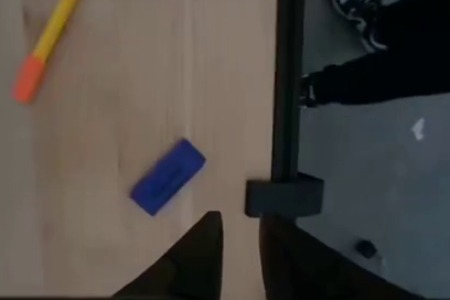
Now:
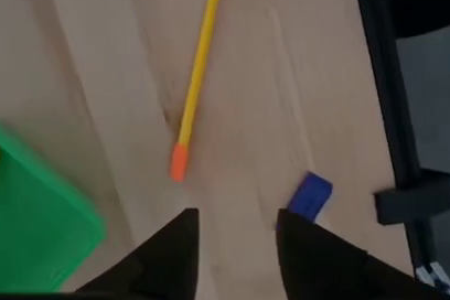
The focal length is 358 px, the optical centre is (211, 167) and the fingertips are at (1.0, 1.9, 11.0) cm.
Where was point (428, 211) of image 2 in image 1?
[296, 211]
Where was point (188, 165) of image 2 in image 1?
[40, 86]
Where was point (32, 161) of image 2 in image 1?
out of view
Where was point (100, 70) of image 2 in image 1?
out of view
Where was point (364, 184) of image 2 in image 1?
[240, 168]
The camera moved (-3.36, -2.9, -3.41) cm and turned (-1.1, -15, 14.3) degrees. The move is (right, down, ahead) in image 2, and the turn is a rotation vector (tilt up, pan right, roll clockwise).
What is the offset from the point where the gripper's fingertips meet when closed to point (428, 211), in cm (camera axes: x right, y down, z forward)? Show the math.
Match in image 1: (296, 211)
Lens distortion: small
Without the rotation = (296, 211) rotated by (1.1, 15, -14.3) degrees = (412, 171)
Disparity in y = 171 - 211 = -40 px
Pixels from centre = 171 - 167 = 4 px
Depth = (focal length · move down - pixels from centre · move ahead) / disparity = (358 · (-2.9) - 4 · (-3.41)) / (-40) = (-1038.2 - (-13.64)) / (-40) = -1024.56 / (-40) = 25.6 cm
Right of the camera ≈ 15.7 cm
Down from the camera ≈ 3.2 cm
From the fingertips = (right, down, depth) - fingertips = (15.7, 3.2, 25.6) - (1.0, 1.9, 11.0) = (14.7, 1.3, 14.6) cm
If I closed now, would that point be between the fingertips? no
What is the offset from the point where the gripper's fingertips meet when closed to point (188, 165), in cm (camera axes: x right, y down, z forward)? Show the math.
Match in image 1: (40, 86)
Lens distortion: small
Without the rotation = (40, 86) rotated by (1.1, 15, -14.3) degrees = (129, 116)
Disparity in x = 129 - 188 = -59 px
Pixels from centre = 129 - 211 = -82 px
Depth = (focal length · move right - pixels from centre · move ahead) / disparity = (358 · (-3.36) - (-82) · (-3.41)) / (-59) = (-1202.88 - 279.62) / (-59) = -1482.5 / (-59) = 25.1 cm
Right of the camera = (x - centre x) · depth / focal length = (188 - 211) · 25.1 / 358 = -1.6 cm
Down from the camera = (y - centre y) · depth / focal length = (165 - 167) · 25.1 / 358 = -0.1 cm
From the fingertips = (right, down, depth) - fingertips = (-1.6, -0.1, 25.1) - (1.0, 1.9, 11.0) = (-2.6, -2.0, 14.1) cm
If I closed now, would that point be between the fingertips? no
